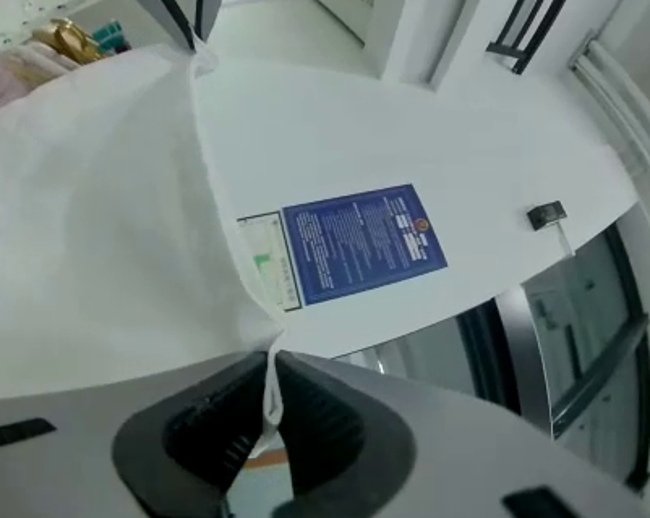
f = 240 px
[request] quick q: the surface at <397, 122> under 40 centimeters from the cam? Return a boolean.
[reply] False
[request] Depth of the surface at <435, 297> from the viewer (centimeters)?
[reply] 72.5 centimeters.
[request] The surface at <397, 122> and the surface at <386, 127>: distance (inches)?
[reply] 2.8 inches.
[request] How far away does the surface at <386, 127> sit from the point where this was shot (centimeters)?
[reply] 91.2 centimeters.
